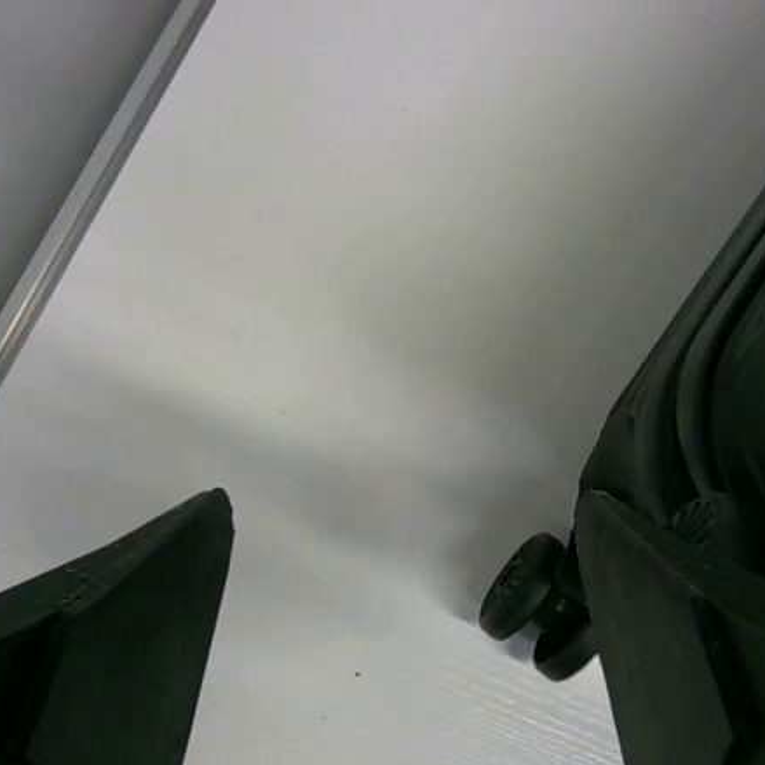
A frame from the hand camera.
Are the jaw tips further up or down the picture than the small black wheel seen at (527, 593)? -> Up.
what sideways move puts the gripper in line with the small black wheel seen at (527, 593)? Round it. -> Right by 5 centimeters.
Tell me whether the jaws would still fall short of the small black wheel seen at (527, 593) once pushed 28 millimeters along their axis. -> Yes.
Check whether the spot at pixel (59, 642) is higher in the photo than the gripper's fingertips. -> No.
